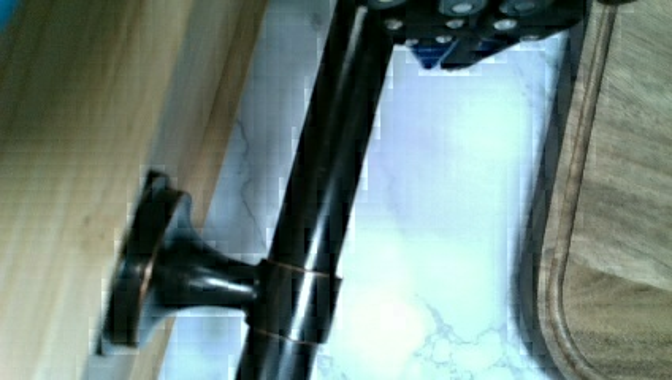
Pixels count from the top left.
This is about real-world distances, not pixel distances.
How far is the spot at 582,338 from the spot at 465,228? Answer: About 0.075 metres apart.
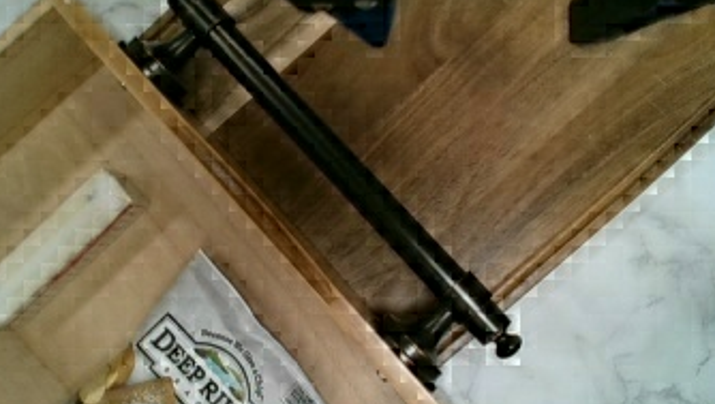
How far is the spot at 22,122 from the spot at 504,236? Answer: About 0.332 metres apart.
